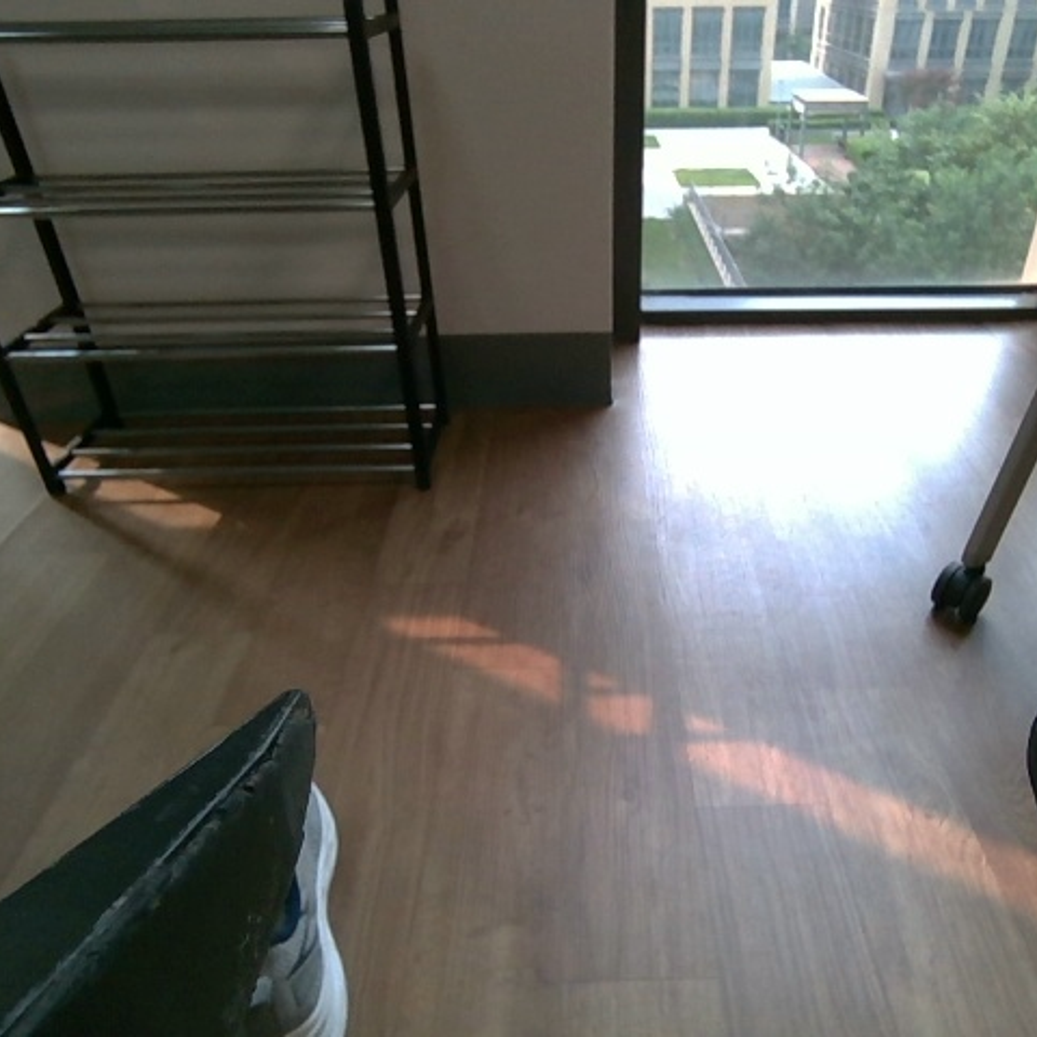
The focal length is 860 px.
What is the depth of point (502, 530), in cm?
104.0
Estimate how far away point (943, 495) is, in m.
1.110
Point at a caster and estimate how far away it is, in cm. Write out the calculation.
Pixel: (960, 593)
Opposite edges: (936, 580), (985, 601)
Size in pixels = √((985 − 936)² + (601 − 580)²) = 53 px
Real size ≈ 5.3 cm
Depth = focal length × real size ÷ size in pixels = 860 × 5.3 ÷ 53 = 86.0 cm
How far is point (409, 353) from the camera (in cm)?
109.1
